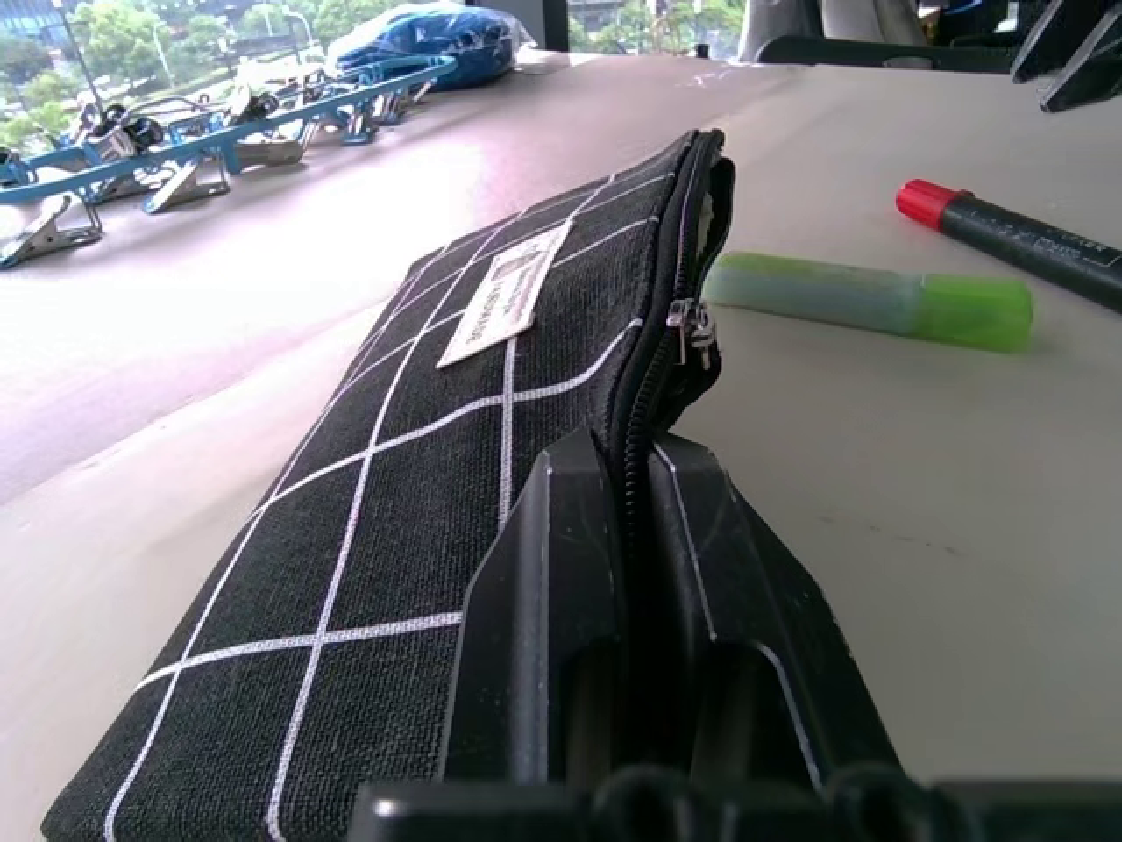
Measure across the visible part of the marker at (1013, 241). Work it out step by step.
Real span ≈ 1.8 cm
Edge pixels: (1006, 260), (1024, 218)
Span in pixels = √((1024 − 1006)² + (260 − 218)²) = 46 px
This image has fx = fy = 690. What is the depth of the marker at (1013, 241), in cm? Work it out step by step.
Depth = focal length × real span / span in pixels = 690 × 1.8 / 46 = 27.0 cm
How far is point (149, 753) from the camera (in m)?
0.106
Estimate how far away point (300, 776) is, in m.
0.093
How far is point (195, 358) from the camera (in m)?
0.254
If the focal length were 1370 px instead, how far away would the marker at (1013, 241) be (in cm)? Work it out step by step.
Depth = focal length × real span / span in pixels = 1370 × 1.8 / 46 = 53.6 cm
